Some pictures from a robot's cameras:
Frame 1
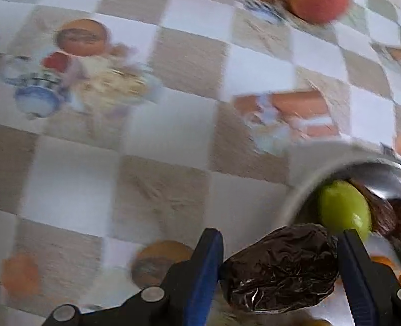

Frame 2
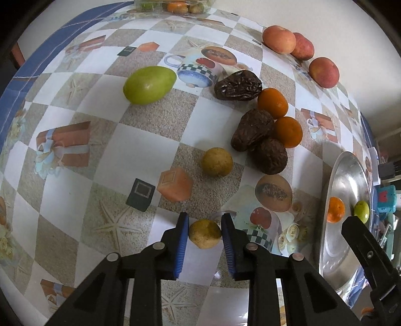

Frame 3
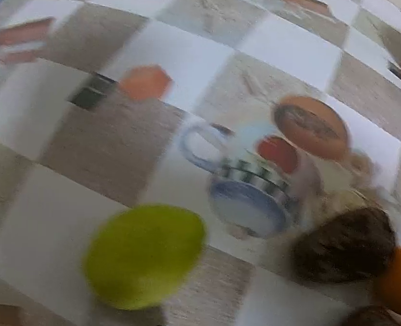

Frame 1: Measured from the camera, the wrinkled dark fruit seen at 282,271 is 4.4 in away.
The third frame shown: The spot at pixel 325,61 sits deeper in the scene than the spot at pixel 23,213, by 2.6 in.
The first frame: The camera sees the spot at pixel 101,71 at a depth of 9.3 in.
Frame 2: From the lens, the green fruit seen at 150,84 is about 4.3 in away.
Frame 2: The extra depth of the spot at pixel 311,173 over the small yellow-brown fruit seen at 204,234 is 2.4 in.
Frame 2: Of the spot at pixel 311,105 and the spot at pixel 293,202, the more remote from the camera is the spot at pixel 311,105.
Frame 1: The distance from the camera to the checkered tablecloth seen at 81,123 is 8.6 in.
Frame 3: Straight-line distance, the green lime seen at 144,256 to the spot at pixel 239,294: 2.2 in.
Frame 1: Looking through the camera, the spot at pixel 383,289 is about 2.8 in away.
